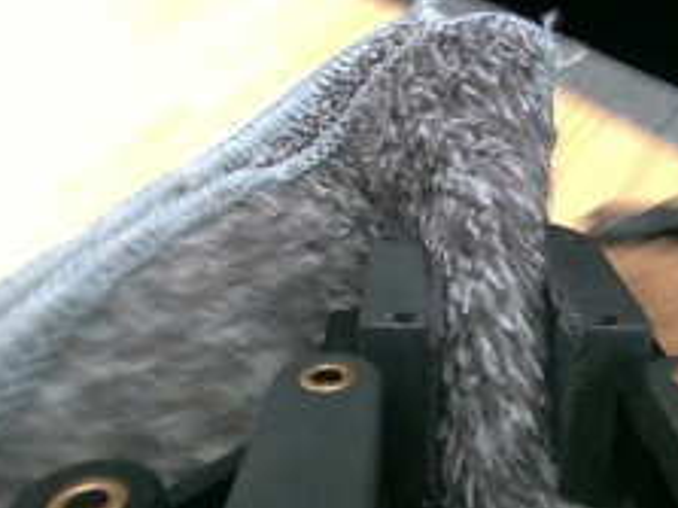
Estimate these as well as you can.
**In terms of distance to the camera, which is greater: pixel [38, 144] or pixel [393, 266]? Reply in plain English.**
Pixel [38, 144].

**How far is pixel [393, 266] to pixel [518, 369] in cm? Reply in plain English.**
I get 2.4 centimeters.

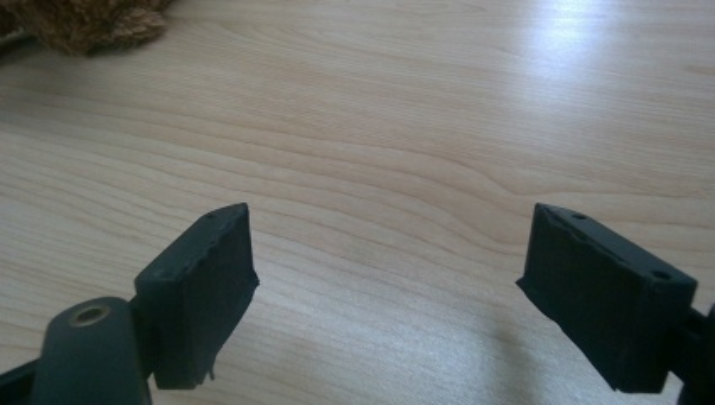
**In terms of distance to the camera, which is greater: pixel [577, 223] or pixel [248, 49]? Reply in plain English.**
Pixel [248, 49].

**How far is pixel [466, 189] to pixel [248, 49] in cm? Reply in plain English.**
I get 17.8 centimeters.

